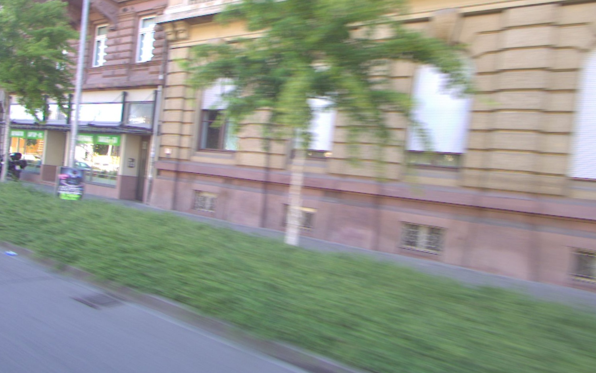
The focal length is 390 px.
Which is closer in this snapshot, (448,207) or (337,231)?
(448,207)

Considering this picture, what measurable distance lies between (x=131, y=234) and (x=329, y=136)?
6563 millimetres

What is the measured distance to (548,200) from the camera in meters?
8.32

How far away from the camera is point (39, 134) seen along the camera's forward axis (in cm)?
1830

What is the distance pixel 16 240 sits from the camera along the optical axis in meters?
6.34

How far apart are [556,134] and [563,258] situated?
7.88 ft

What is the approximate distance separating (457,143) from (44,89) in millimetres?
11285

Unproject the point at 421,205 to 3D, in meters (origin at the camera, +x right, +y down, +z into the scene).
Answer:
(2.95, 0.45, 9.57)

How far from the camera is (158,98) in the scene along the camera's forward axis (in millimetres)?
14026

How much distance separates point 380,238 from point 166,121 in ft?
27.9

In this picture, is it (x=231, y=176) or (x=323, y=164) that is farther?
(x=231, y=176)

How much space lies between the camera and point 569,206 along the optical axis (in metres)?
8.05

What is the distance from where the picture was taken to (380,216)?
32.4 ft

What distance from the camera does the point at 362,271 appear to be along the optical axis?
5152mm

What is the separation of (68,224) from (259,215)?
19.2 ft

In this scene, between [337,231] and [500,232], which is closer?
[500,232]

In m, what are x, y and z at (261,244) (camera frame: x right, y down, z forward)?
(-0.59, 0.89, 6.21)

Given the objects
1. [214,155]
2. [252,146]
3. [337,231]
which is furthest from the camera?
[214,155]

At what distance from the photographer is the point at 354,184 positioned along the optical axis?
33.1 feet

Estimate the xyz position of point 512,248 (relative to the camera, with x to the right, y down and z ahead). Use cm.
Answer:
(442, 123, 833)

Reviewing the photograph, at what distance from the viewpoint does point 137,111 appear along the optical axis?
50.9ft

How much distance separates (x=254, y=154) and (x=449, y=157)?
543 cm

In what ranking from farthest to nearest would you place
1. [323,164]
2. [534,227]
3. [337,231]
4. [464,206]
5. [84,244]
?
[323,164]
[337,231]
[464,206]
[534,227]
[84,244]
